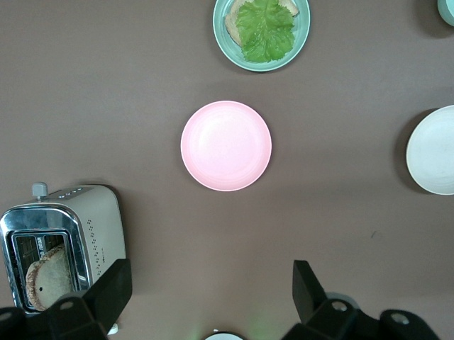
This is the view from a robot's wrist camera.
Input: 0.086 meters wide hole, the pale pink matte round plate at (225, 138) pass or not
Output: No.
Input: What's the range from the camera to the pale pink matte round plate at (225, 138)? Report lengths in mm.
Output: Roughly 621 millimeters.
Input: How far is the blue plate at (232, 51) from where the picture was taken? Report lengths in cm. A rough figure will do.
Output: Roughly 58 centimeters.
